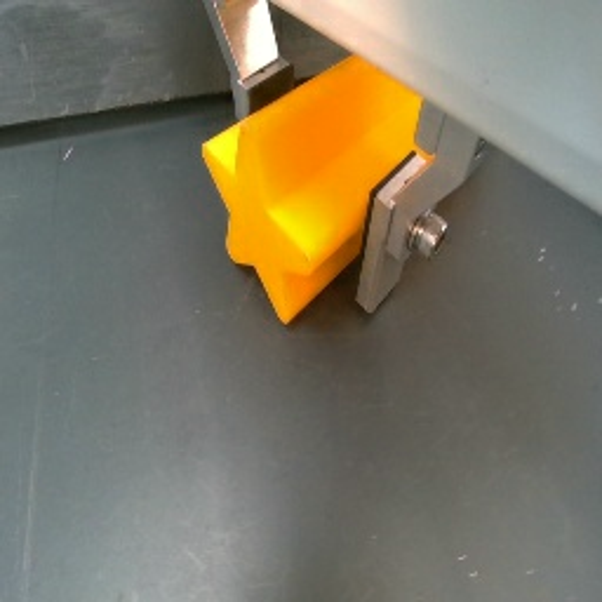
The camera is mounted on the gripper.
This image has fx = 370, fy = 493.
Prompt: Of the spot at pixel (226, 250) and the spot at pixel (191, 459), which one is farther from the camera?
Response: It would be the spot at pixel (226, 250).

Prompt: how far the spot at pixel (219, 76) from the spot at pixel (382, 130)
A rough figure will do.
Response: I get 4 inches.

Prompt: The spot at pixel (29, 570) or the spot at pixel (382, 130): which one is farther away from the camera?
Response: The spot at pixel (382, 130) is farther.

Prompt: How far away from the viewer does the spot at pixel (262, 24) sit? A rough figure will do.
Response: I'd say 5 inches.

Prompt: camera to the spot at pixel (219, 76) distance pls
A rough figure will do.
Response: About 7 inches from the camera.

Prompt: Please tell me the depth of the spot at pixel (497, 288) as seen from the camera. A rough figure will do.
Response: Maybe 6 inches.

